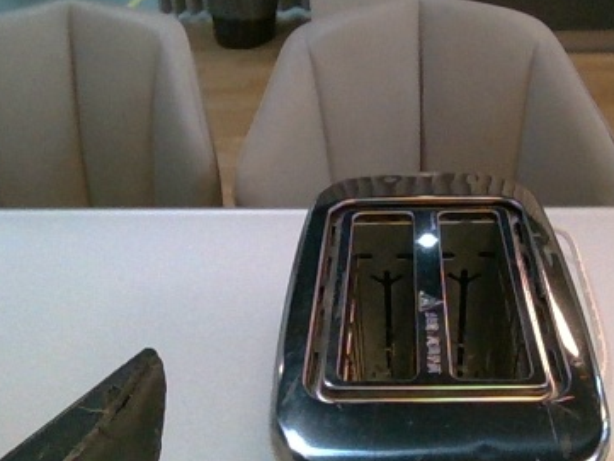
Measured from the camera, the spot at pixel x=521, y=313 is 34 centimetres away.
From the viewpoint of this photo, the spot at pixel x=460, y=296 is 45 centimetres away.
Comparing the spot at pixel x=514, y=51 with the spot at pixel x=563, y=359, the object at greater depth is the spot at pixel x=514, y=51.
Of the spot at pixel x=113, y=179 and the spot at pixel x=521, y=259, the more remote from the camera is the spot at pixel x=113, y=179.
